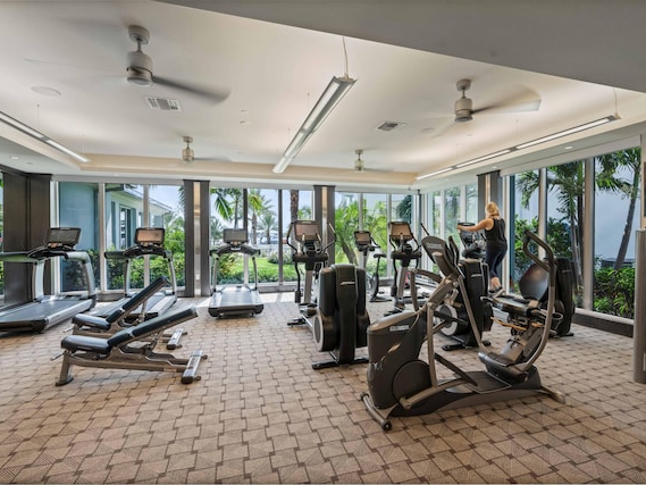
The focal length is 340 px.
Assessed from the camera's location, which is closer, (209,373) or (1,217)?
(209,373)

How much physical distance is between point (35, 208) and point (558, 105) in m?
9.55

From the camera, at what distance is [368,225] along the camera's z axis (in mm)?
9871

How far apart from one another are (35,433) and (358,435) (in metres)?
2.35

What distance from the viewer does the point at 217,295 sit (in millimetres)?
6740

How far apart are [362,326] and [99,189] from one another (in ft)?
24.2

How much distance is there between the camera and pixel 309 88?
147 inches

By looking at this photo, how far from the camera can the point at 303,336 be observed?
4.83m

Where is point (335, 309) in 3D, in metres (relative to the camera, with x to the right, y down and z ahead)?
(0.14, 0.75, 3.78)

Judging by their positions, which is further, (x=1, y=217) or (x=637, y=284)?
(x=1, y=217)

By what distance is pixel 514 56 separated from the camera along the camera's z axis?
2357mm

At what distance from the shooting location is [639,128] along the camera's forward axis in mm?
4081

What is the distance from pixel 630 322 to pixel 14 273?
10.8m

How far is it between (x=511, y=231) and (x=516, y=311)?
460cm

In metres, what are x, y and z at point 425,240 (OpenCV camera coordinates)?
(0.92, -0.02, 3.01)

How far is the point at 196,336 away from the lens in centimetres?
483

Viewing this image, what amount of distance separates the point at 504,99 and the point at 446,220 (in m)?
5.75

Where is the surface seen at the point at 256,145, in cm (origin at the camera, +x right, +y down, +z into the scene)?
(-121, -175, 615)

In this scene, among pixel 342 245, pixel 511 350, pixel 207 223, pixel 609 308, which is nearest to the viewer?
pixel 511 350

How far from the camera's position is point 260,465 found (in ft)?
6.94

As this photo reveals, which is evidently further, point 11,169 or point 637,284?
point 11,169

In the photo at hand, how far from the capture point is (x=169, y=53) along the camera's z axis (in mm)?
3015

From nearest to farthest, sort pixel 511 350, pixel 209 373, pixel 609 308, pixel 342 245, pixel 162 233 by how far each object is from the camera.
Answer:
1. pixel 511 350
2. pixel 209 373
3. pixel 609 308
4. pixel 162 233
5. pixel 342 245
